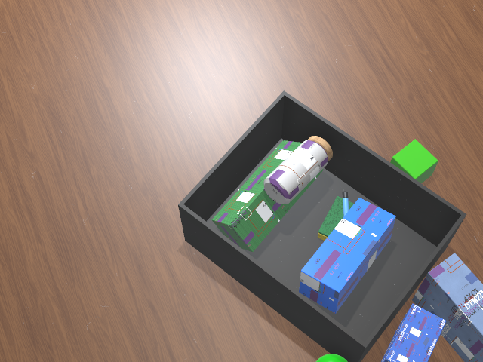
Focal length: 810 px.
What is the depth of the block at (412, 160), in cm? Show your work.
Actual size ~ 7.7 cm
Opposite edges: (401, 149), (429, 176)
Size in pixels = sqrt((429 - 401)**2 + (176 - 149)**2) = 39 px
Distance from the camera = focal length * actual size / size in pixels = 810 * 7.7 / 39 = 159.9 cm
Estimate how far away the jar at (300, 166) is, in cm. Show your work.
Actual size ~ 14.9 cm
Opposite edges: (270, 197), (326, 141)
Size in pixels = sqrt((326 - 270)**2 + (197 - 141)**2) = 79 px
Distance from the camera = focal length * actual size / size in pixels = 810 * 14.9 / 79 = 152.8 cm
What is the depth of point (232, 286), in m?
1.52
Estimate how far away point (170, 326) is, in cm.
148.6
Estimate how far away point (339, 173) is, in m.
1.59
